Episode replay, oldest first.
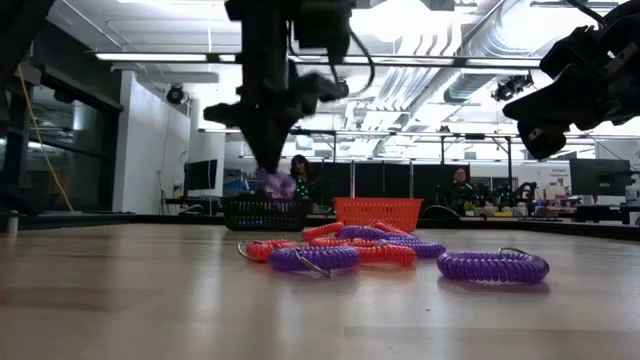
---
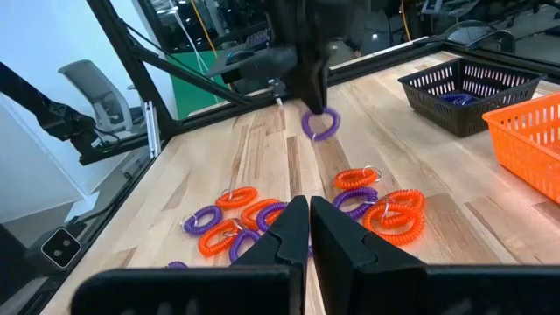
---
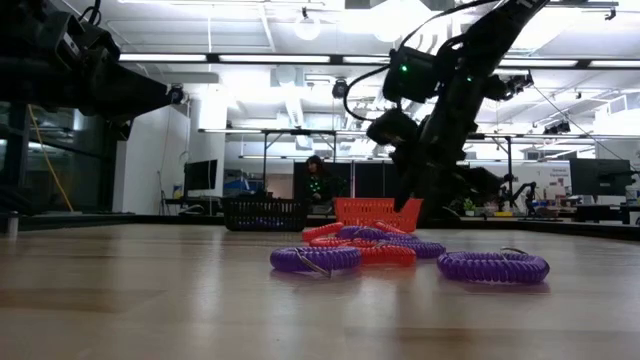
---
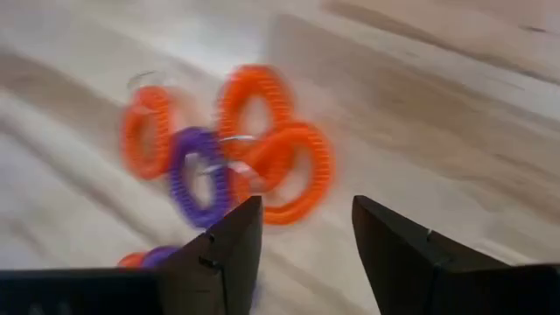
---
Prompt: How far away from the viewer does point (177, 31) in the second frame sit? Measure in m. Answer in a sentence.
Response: Looking through the camera, point (177, 31) in the second frame is about 2.52 metres away.

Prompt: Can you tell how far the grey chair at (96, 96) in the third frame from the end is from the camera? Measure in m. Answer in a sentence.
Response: The grey chair at (96, 96) in the third frame from the end sits 2.66 metres from the camera.

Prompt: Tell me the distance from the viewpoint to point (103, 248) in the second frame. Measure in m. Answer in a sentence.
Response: Measured from the camera, point (103, 248) in the second frame is 0.41 metres away.

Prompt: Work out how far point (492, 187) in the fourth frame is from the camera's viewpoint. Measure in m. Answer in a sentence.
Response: The distance between the camera and point (492, 187) in the fourth frame comes out to 0.12 metres.

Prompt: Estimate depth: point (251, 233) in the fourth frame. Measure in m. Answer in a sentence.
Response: Point (251, 233) in the fourth frame has a depth from the camera of 0.08 metres.

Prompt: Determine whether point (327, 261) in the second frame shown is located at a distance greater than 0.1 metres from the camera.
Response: No.

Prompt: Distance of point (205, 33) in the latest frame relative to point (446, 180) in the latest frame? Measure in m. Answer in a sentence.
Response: The vector from point (446, 180) in the latest frame to point (205, 33) in the latest frame has a length of 0.14 metres.

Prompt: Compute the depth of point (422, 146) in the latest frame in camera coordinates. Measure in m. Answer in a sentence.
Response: The estimated depth of point (422, 146) in the latest frame from the camera is 0.13 metres.

